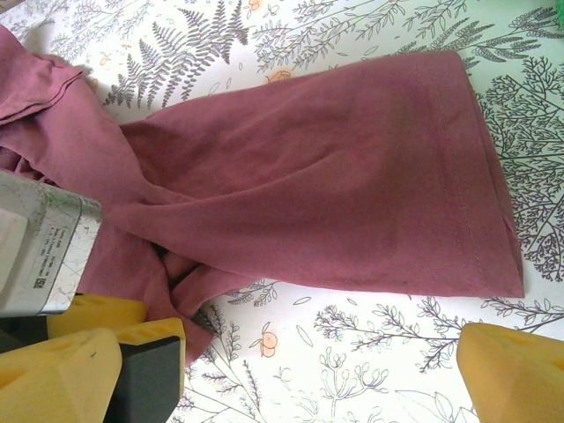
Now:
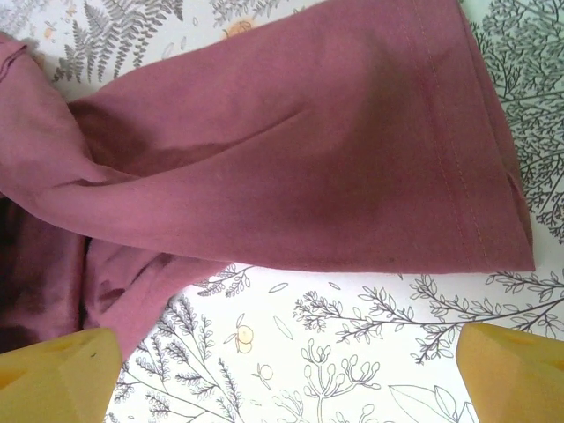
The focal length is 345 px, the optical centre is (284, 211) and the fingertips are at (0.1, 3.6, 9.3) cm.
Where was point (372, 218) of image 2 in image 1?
[389, 247]
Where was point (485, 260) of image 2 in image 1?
[483, 286]
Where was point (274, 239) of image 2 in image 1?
[305, 260]
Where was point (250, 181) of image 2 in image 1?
[288, 209]
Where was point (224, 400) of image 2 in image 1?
[246, 398]
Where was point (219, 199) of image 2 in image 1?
[260, 223]
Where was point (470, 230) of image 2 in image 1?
[471, 261]
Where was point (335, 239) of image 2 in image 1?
[357, 263]
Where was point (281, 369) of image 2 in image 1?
[300, 372]
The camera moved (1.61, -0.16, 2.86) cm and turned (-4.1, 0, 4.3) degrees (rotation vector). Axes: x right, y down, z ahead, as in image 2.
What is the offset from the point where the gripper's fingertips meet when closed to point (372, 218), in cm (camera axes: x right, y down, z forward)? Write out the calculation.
Match in image 1: (389, 247)
Lens distortion: small
With the camera's turn undone = (389, 247) rotated by (4.1, 0, -4.3) degrees = (390, 214)
Shift in x = 390 - 372 = 18 px
Pixels from centre = 390 - 284 = 106 px
Depth = (focal length * move right - pixels from centre * move ahead) / shift = (345 * 1.61 - 106 * 2.86) / 18 = (555.45 - 303.16) / 18 = 252.29 / 18 = 14.0 cm
Right of the camera = (x - centre x) * depth / focal length = (372 - 284) * 14.0 / 345 = 3.6 cm
Down from the camera = (y - centre y) * depth / focal length = (218 - 211) * 14.0 / 345 = 0.3 cm
Offset = (right, down, depth) - fingertips = (3.6, 0.3, 14.0) - (0.1, 3.6, 9.3) = (3.5, -3.3, 4.7) cm
Between the fingers? no
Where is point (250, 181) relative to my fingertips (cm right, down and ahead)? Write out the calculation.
Match in image 1: (288, 209)
Lens distortion: small
With the camera's turn undone = (288, 209) rotated by (4.1, 0, -4.3) degrees = (287, 184)
Shift in x = 287 - 250 = 37 px
Pixels from centre = 287 - 284 = 3 px
Depth = (focal length * move right - pixels from centre * move ahead) / shift = (345 * 1.61 - 3 * 2.86) / 37 = (555.45 - 8.58) / 37 = 546.87 / 37 = 14.8 cm
Right of the camera = (x - centre x) * depth / focal length = (250 - 284) * 14.8 / 345 = -1.5 cm
Down from the camera = (y - centre y) * depth / focal length = (181 - 211) * 14.8 / 345 = -1.3 cm
Offset = (right, down, depth) - fingertips = (-1.5, -1.3, 14.8) - (0.1, 3.6, 9.3) = (-1.6, -4.9, 5.5) cm
Between the fingers? no
